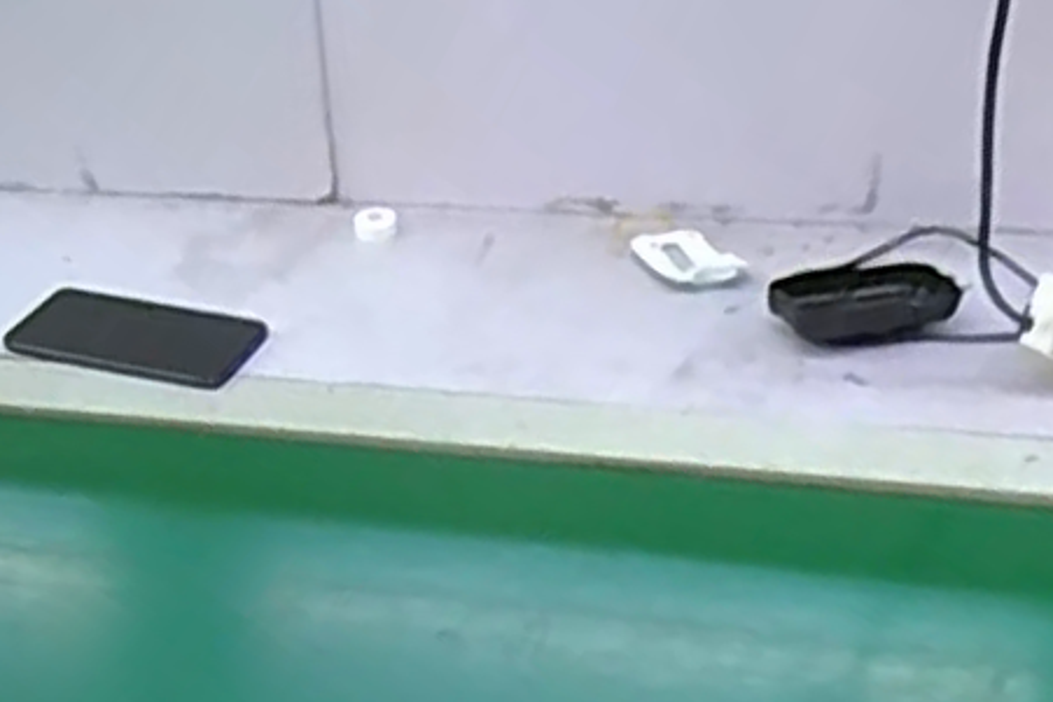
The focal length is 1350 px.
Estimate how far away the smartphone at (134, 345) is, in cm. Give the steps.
Opposite edges: (21, 319), (252, 357)
True size parallel to the image plane ≈ 15.1 cm
Size in the image = √((252 - 21)² + (357 - 319)²) = 234 px
Distance from the camera = focal length · true size / size in the image = 1350 · 15.1 / 234 = 87.1 cm
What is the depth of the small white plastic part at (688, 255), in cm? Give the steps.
Opposite edges: (635, 260), (744, 260)
True size parallel to the image plane ≈ 7.3 cm
Size in the image = 744 - 635 = 109 px
Distance from the camera = focal length · true size / size in the image = 1350 · 7.3 / 109 = 90.4 cm
